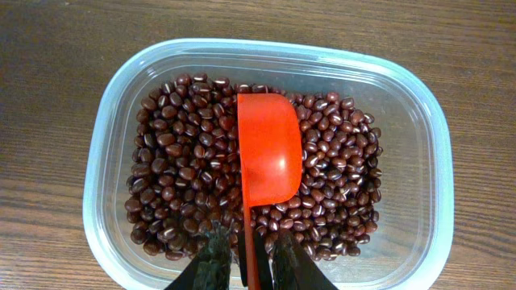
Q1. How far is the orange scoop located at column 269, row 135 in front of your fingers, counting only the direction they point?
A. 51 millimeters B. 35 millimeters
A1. B

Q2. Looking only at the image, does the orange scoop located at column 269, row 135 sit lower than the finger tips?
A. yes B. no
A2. B

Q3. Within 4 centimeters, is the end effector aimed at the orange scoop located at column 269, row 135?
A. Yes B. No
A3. A

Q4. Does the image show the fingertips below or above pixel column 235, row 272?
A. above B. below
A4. A

